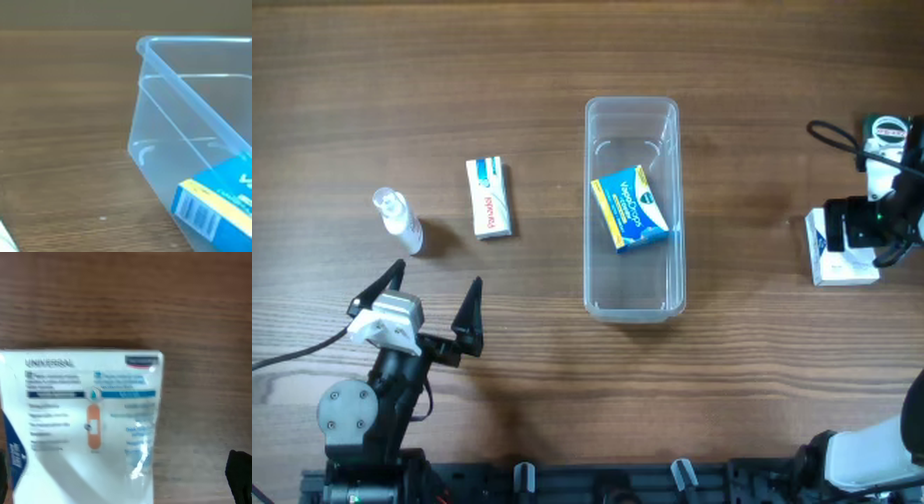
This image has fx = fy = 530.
- What's the range from the camera to the surface at x=84, y=239? Give it in inches. No need to be exact.
- 14 inches
- What is the depth value of the surface at x=205, y=223? Give it in inches. No need to be exact.
- 14 inches
- Compared to the surface at x=238, y=91, how much farther from the lens is the surface at x=128, y=2? Give it in inches. No need to be exact.
- 8 inches
